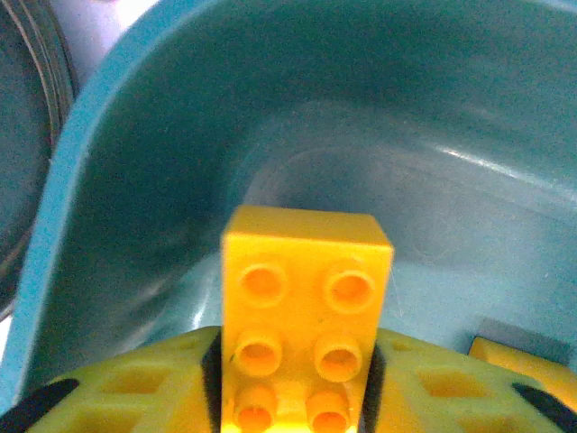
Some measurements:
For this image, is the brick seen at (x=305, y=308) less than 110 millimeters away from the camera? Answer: Yes
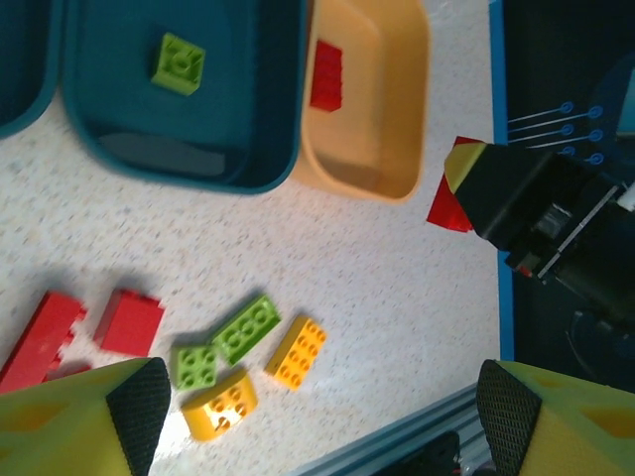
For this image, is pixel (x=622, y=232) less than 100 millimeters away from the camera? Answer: No
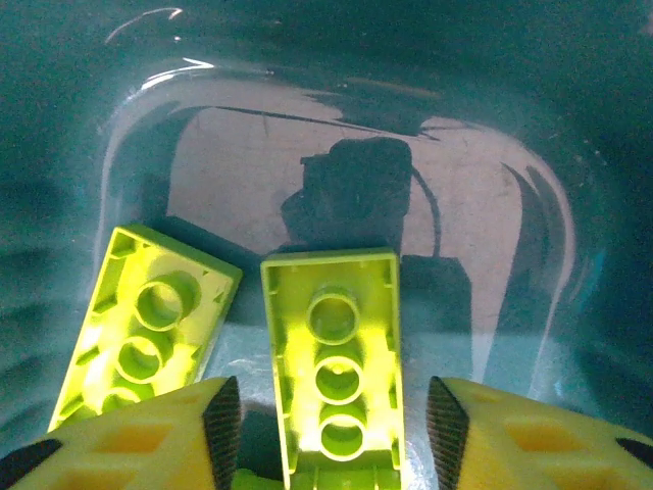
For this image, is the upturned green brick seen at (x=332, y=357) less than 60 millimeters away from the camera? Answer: No
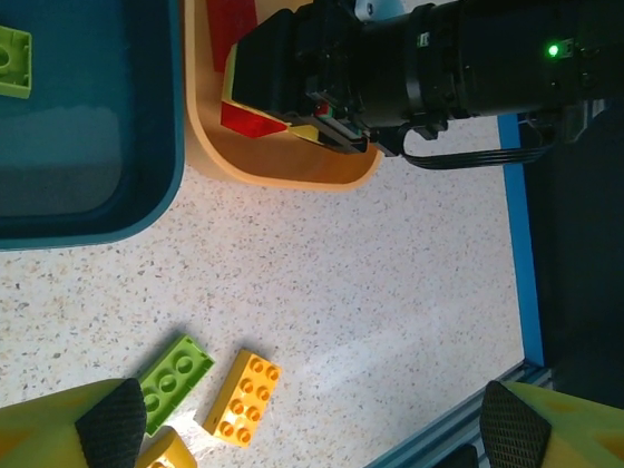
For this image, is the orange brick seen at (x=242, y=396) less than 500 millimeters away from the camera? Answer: Yes
